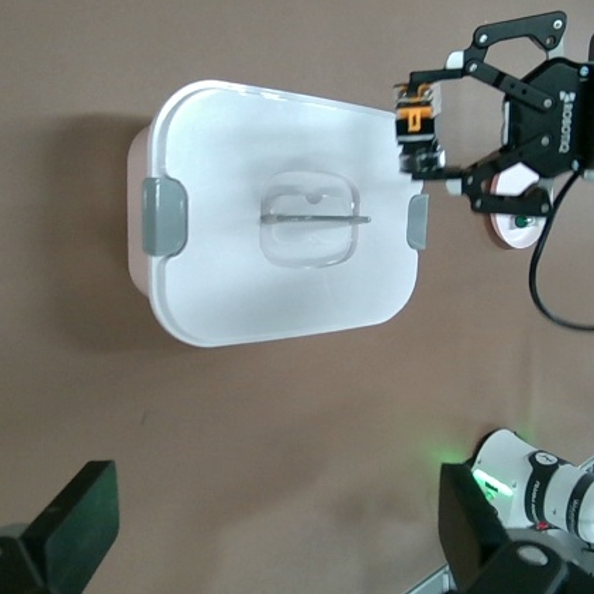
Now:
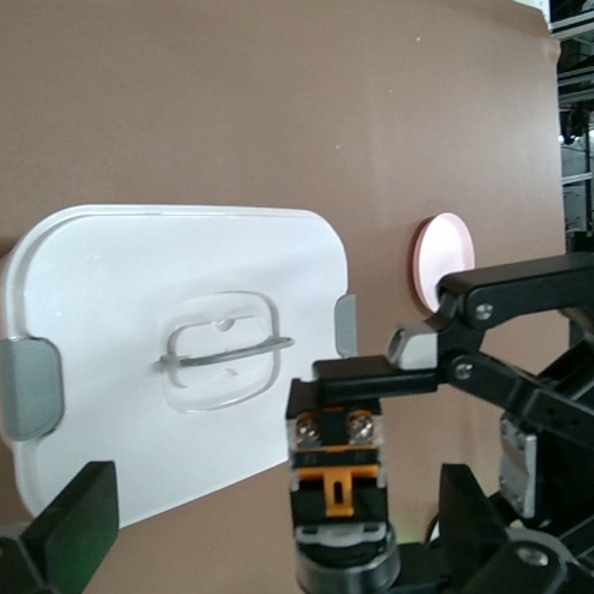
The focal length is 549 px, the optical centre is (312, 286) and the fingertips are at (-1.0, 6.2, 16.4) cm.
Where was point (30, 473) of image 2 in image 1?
[160, 284]
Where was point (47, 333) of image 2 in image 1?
[179, 176]
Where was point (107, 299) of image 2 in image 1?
[224, 159]
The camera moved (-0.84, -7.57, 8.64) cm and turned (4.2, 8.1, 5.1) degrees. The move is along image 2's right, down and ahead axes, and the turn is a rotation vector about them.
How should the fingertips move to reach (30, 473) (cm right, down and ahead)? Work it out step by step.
Match in image 1: (160, 284)
Lens distortion: small
Without the rotation = (160, 284) rotated by (-4.2, -8.1, -5.1) degrees = (74, 343)
Disparity in y = 343 - 473 = -130 px
Pixels from centre = 343 - 286 = 57 px
Depth = (focal length * move down - pixels from centre * move ahead) / disparity = (549 * (-7.57) - 57 * 8.64) / (-130) = (-4155.93 - 492.48) / (-130) = -4648.41 / (-130) = 35.8 cm
Right of the camera ~ -18.6 cm
Down from the camera ~ 12.3 cm
Offset = (right, down, depth) - fingertips = (-18.6, 12.3, 35.8) - (-1.0, 6.2, 16.4) = (-17.6, 6.1, 19.4) cm
If I closed now, would that point be between the fingertips? no
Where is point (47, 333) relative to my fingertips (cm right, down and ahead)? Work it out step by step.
Match in image 1: (179, 176)
Lens distortion: small
Without the rotation = (179, 176) rotated by (-4.2, -8.1, -5.1) degrees = (87, 229)
Disparity in y = 229 - 333 = -104 px
Pixels from centre = 229 - 286 = -57 px
Depth = (focal length * move down - pixels from centre * move ahead) / disparity = (549 * (-7.57) - (-57) * 8.64) / (-104) = (-4155.93 - (-492.48)) / (-104) = -3663.45 / (-104) = 35.2 cm
Right of the camera ~ -17.2 cm
Down from the camera ~ 3.0 cm
Offset = (right, down, depth) - fingertips = (-17.2, 3.0, 35.2) - (-1.0, 6.2, 16.4) = (-16.2, -3.2, 18.8) cm
If I closed now, would that point be between the fingertips? no
